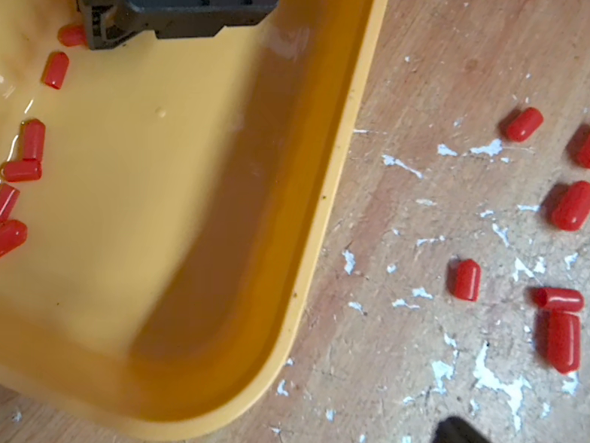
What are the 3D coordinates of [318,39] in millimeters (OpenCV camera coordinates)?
(11, -88, 263)

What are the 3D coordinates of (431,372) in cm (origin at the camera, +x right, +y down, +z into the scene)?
(5.8, 6.2, 26.2)

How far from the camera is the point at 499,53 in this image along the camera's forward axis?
0.958 ft

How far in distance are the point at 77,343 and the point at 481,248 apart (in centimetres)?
19.7

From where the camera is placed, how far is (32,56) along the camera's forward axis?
0.232 m

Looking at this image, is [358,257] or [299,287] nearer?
[299,287]

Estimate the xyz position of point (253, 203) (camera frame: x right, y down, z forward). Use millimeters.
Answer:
(-22, -9, 254)

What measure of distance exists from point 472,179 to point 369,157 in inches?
1.99

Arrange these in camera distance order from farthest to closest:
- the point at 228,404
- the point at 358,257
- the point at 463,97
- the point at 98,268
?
the point at 463,97 > the point at 358,257 > the point at 98,268 > the point at 228,404

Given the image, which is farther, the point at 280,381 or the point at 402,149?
the point at 402,149

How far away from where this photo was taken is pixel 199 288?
0.244 m

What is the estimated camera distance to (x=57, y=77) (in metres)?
0.239

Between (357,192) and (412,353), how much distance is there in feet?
0.239

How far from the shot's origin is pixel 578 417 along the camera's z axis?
10.75 inches

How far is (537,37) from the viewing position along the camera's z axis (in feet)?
0.976

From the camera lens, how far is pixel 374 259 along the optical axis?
0.866 ft

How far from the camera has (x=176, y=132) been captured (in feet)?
0.823

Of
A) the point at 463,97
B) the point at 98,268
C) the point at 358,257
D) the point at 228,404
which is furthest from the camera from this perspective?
the point at 463,97

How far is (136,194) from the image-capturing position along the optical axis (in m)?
0.243

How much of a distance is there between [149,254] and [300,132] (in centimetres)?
9.3

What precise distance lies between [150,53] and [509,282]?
0.672 ft

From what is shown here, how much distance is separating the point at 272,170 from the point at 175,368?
100 millimetres
